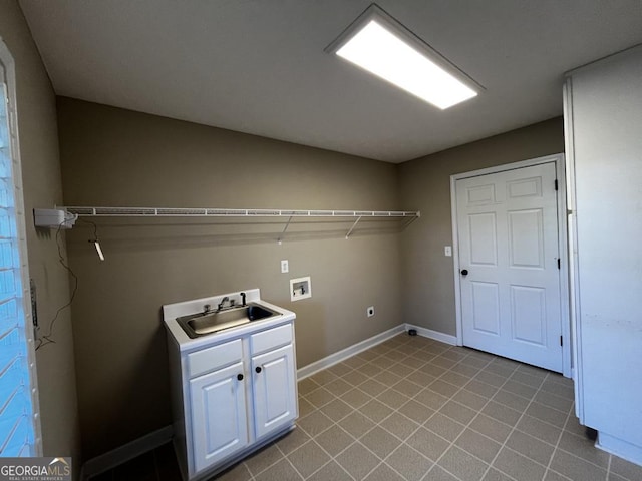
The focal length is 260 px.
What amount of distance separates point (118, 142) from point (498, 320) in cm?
378

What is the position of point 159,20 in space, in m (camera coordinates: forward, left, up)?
(1.12, 0.69, 0.94)

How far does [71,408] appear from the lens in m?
1.43

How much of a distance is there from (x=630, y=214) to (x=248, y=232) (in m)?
2.54

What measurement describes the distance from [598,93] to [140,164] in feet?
9.74

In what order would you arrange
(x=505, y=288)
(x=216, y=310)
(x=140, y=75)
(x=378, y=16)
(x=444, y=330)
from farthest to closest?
(x=444, y=330), (x=505, y=288), (x=216, y=310), (x=140, y=75), (x=378, y=16)

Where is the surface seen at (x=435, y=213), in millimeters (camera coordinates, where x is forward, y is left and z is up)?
(3266, -1434, 332)

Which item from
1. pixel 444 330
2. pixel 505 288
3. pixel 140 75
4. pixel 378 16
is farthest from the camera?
pixel 444 330

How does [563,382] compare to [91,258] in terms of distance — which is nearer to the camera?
[91,258]

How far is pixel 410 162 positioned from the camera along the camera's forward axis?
3.53 metres

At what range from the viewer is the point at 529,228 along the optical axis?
101 inches

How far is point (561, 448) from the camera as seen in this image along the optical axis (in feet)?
5.45

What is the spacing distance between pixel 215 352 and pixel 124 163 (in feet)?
4.63

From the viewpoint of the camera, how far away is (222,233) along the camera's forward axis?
218cm

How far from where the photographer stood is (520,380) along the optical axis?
242 cm

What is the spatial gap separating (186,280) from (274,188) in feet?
3.60

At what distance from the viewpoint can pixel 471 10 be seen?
1.14 meters

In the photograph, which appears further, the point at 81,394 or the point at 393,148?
the point at 393,148

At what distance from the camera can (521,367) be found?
8.64 feet

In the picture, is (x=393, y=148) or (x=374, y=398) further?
(x=393, y=148)

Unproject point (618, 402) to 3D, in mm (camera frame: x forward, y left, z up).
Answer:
(1565, -1780, -970)

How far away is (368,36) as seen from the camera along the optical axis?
1262 mm

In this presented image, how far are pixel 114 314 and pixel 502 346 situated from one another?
3.55 meters
